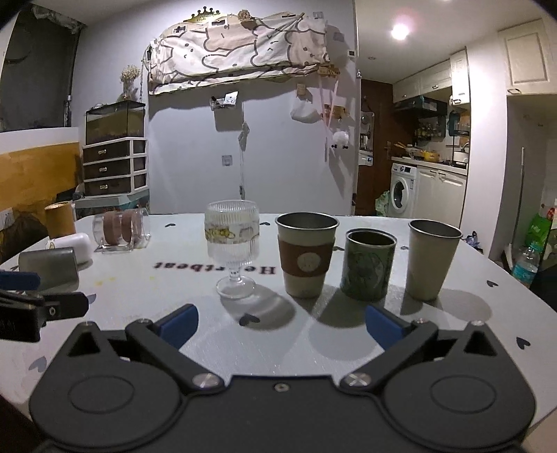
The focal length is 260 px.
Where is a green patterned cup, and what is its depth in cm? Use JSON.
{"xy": [369, 265], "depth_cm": 32.7}
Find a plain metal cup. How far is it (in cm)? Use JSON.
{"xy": [432, 258], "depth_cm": 30.8}
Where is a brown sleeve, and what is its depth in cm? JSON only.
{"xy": [306, 254], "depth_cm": 32.0}
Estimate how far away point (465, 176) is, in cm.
165.3
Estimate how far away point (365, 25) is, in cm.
143.9
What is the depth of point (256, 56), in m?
1.058
